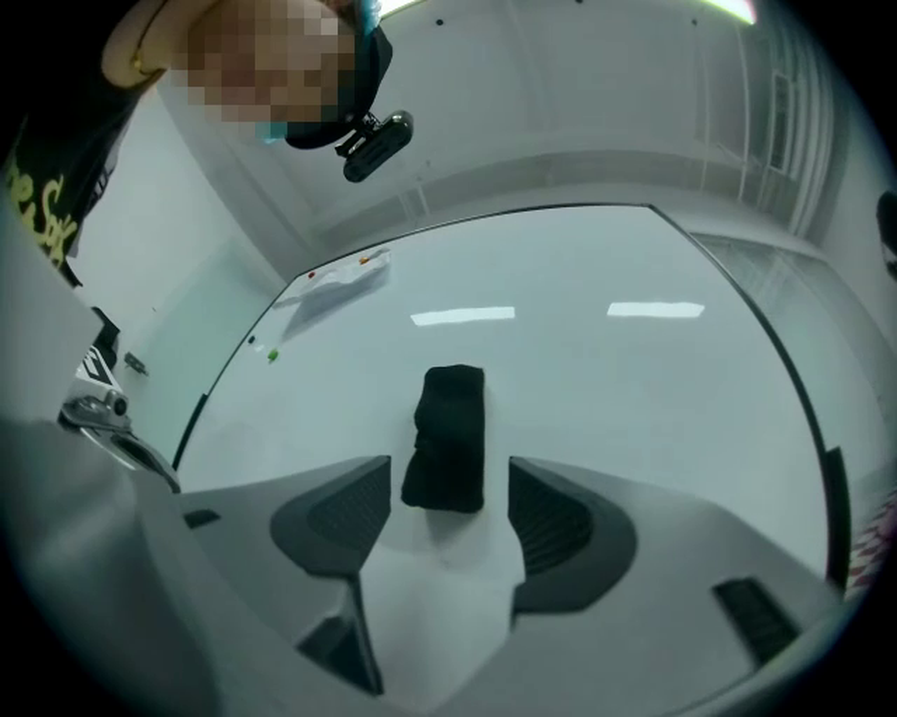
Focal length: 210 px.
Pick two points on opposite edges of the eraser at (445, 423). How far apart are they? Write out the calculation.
Physical size: about 10.2 cm
Endpoints: (442, 511), (448, 366)
Size in pixels = sqrt((448 - 442)^2 + (511 - 366)^2) = 145 px
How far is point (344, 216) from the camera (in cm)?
177.0
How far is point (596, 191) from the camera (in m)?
1.487
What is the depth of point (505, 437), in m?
0.159
